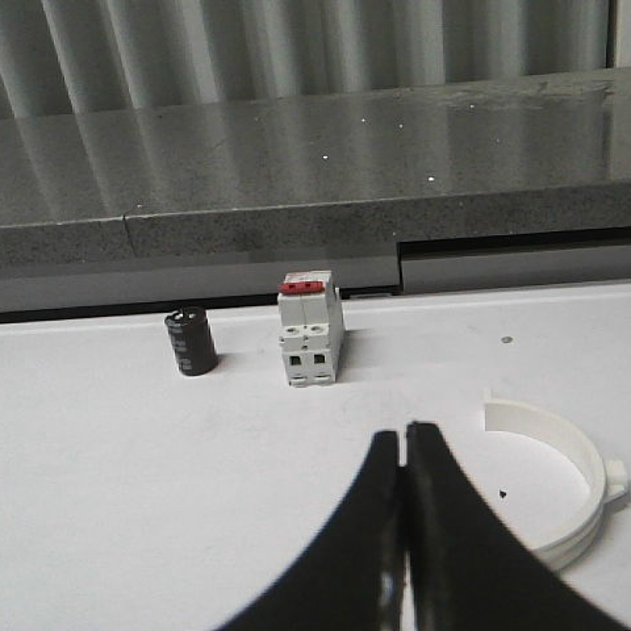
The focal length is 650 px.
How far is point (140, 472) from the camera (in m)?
0.409
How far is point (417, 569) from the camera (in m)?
0.093
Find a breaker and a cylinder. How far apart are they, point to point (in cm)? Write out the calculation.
Breaker: at (308, 295), depth ≈ 46.2 cm
Cylinder: at (188, 329), depth ≈ 48.7 cm
Offset across the image ≈ 9.6 cm
Depth offset = 48.7 − 46.2 = 2.5 cm
Distance = √(offset across the image² + depth offset²) = √(9.6² + 2.5²) = 9.9 cm
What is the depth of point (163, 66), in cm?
107.6
